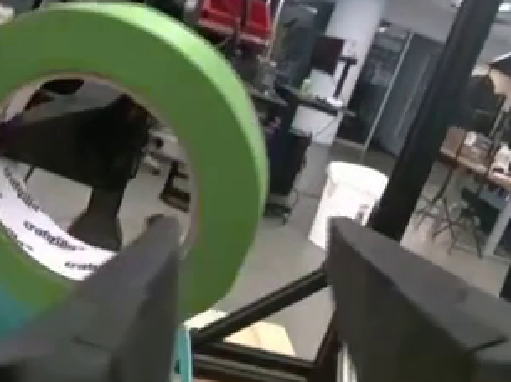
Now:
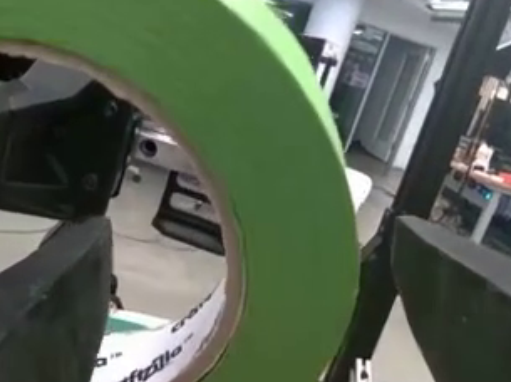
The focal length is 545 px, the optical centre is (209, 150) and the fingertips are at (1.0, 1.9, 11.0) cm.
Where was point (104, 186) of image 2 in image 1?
[126, 168]
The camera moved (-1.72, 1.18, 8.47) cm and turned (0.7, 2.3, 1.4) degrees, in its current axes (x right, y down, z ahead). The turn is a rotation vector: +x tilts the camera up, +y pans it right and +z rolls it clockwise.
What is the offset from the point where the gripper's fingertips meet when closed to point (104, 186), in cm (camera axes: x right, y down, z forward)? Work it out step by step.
Same point in image 1: (126, 168)
Lens distortion: small
With the camera's turn undone = (126, 168) rotated by (-0.7, -2.3, -1.4) degrees = (104, 177)
Disparity in y = 177 − 186 = -9 px, too small to triangulate
Depth ≈ 17.1 cm
Right of the camera = (x − centre x) × depth ÷ focal length = (104 − 209) × 17.1 ÷ 545 = -3.3 cm
Down from the camera = (y − centre y) × depth ÷ focal length = (186 − 150) × 17.1 ÷ 545 = 1.1 cm
Offset = (right, down, depth) − fingertips = (-3.3, 1.1, 17.1) − (1.0, 1.9, 11.0) = (-4.3, -0.8, 6.1) cm
Would the fingertips close on that exact spot? no
